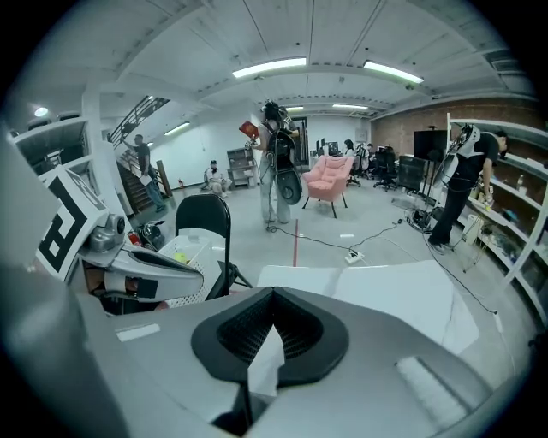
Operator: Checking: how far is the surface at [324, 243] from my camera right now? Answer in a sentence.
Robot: Looking through the camera, the surface at [324, 243] is about 1370 millimeters away.
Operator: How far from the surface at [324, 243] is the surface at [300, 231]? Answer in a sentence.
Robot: The surface at [300, 231] and the surface at [324, 243] are 352 millimeters apart.
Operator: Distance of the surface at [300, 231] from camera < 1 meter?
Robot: nope
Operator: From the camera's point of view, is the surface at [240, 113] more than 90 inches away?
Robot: yep
